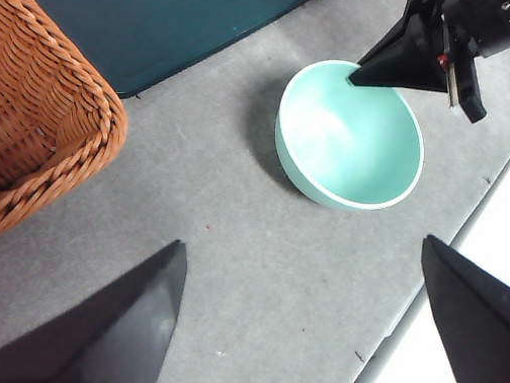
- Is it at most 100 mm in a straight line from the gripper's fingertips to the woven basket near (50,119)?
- No
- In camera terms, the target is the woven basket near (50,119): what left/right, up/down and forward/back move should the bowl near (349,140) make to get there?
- Left 199 mm, then up 13 mm, then back 113 mm
